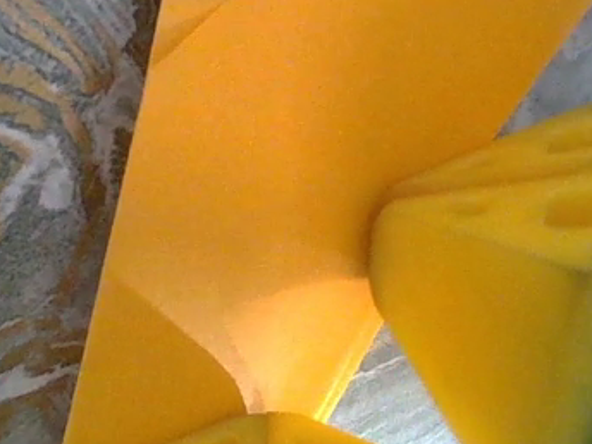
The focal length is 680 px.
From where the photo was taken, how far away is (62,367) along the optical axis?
74mm

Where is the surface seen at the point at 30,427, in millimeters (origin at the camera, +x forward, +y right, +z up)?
(73, -29, -23)

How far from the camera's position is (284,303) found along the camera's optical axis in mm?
87

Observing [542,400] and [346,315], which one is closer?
[542,400]

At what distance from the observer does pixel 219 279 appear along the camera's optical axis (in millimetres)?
81

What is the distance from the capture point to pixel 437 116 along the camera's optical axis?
0.09m

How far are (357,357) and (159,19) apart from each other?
2.20 inches

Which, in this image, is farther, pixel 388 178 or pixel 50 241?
pixel 388 178

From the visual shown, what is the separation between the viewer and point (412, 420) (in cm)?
11.6

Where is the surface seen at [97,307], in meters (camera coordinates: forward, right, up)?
(0.074, -0.022, -0.009)

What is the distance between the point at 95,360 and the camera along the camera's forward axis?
2.96 inches

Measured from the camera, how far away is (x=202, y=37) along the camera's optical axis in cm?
7.1

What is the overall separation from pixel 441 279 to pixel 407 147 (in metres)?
0.02

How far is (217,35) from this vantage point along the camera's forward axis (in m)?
0.07

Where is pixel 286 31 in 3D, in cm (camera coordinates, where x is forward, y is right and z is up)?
(7.6, -0.1, 2.2)

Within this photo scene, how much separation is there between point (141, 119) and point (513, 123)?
0.213 ft

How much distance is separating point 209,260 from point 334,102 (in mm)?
25

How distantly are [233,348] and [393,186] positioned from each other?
0.03 m

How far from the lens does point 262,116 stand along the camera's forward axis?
7.7 cm

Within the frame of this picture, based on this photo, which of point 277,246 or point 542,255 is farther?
point 277,246

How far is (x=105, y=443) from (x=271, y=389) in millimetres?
23
